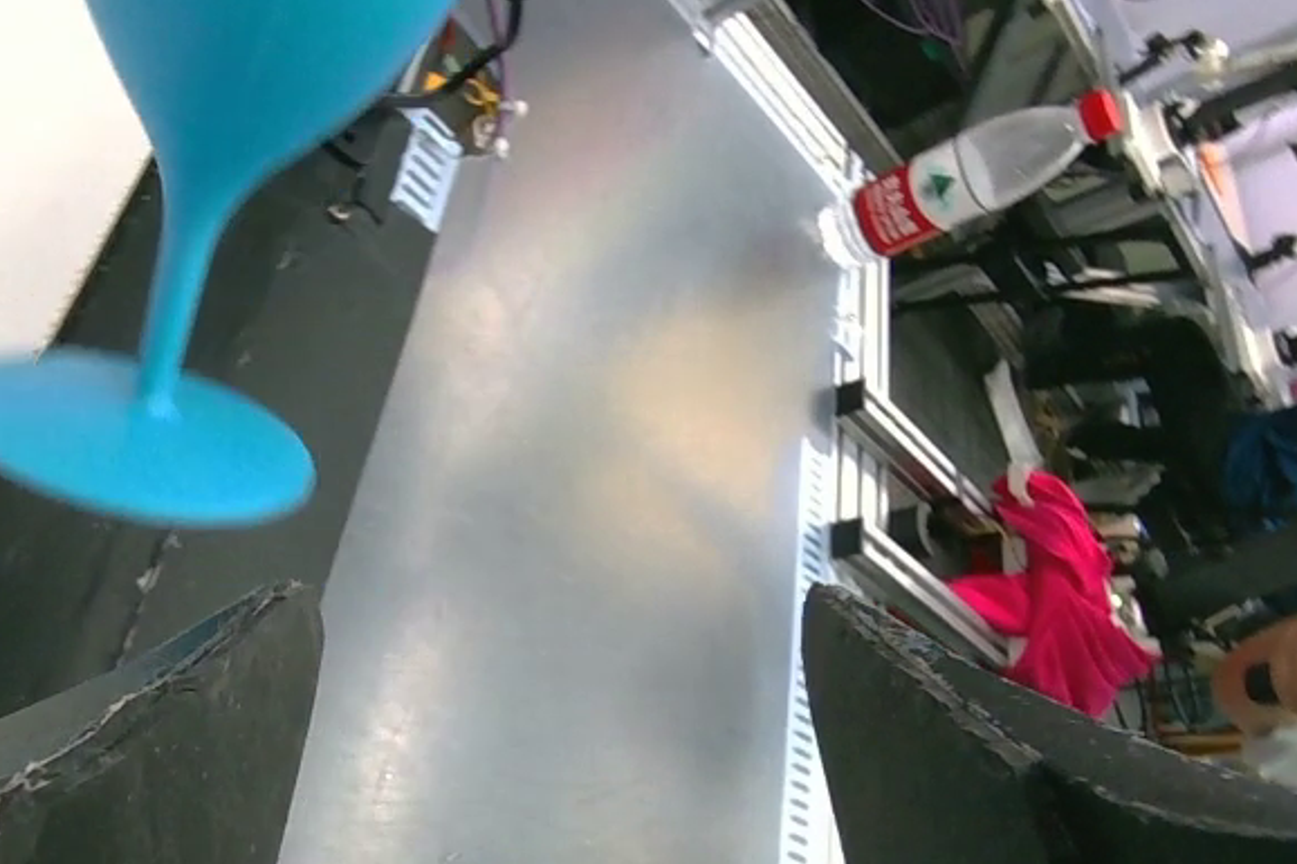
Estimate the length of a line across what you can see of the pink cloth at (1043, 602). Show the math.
Real span ~ 12.1 cm
Opposite edges: (996, 633), (1109, 560)
Span in the image = sqrt((1109 - 996)**2 + (633 - 560)**2) = 135 px
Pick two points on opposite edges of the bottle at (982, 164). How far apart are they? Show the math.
Real span ~ 6.9 cm
Opposite edges: (965, 130), (1005, 210)
Span in the image = sqrt((1005 - 965)**2 + (210 - 130)**2) = 89 px
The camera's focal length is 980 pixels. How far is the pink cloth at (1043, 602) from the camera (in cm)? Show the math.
Depth = focal length * real span / span in the image = 980 * 12.1 / 135 = 87.8 cm
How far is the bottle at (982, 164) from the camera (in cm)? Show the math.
Depth = focal length * real span / span in the image = 980 * 6.9 / 89 = 76.0 cm
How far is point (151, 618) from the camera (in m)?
0.345
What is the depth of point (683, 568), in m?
0.580
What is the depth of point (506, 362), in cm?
51.2
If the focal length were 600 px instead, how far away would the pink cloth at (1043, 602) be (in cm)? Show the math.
Depth = focal length * real span / span in the image = 600 * 12.1 / 135 = 53.8 cm
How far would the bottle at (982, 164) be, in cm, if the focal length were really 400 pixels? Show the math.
Depth = focal length * real span / span in the image = 400 * 6.9 / 89 = 31.0 cm
